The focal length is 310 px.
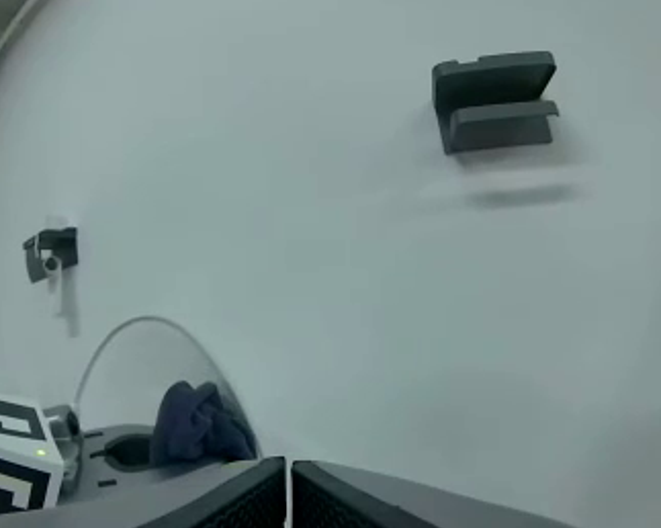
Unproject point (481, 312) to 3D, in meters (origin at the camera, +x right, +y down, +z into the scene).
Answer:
(0.227, 0.067, 0.440)

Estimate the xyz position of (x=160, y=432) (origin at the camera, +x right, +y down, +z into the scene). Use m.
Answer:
(-0.120, 0.119, 0.178)

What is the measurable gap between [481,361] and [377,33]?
1.882 ft

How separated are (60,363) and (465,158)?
1.218 metres

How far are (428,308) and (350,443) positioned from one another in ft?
0.884

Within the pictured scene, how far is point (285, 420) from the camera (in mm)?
522

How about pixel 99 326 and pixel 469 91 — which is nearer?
pixel 469 91

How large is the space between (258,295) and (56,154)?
2.981 ft

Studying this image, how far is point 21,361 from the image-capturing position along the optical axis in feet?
2.775

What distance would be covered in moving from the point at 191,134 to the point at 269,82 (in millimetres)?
197

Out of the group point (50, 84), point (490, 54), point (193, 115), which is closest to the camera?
point (490, 54)

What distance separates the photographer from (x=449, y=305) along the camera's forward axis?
17.90 inches

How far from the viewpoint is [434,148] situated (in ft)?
1.543

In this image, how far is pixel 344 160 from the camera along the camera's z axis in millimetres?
510

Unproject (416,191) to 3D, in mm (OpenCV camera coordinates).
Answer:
(133, -113, 476)

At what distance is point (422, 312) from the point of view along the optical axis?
465mm

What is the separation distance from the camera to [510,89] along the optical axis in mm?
402

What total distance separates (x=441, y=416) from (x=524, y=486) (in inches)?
7.81

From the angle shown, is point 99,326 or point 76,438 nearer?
point 76,438

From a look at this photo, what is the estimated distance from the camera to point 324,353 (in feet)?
1.662

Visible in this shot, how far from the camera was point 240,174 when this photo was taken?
0.566 metres

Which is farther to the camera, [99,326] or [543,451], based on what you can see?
[99,326]

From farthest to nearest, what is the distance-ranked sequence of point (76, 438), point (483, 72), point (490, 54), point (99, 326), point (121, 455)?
point (99, 326), point (490, 54), point (483, 72), point (121, 455), point (76, 438)
